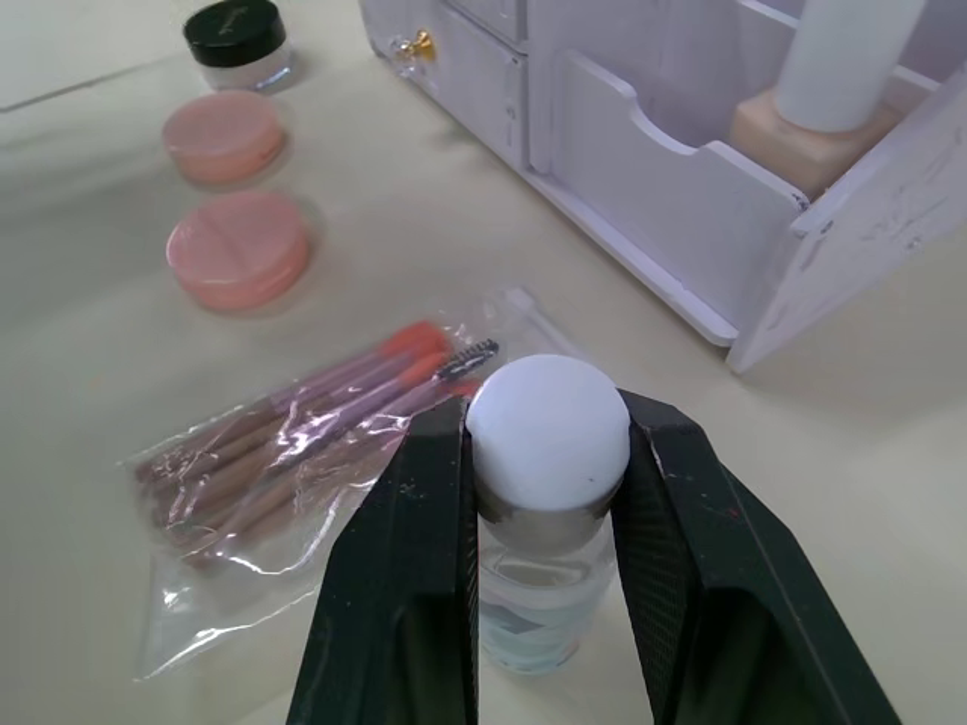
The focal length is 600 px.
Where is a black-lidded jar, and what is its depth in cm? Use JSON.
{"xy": [236, 38], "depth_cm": 30.4}
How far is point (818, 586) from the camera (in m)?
0.06
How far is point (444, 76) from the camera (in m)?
0.27
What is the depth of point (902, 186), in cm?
15.9
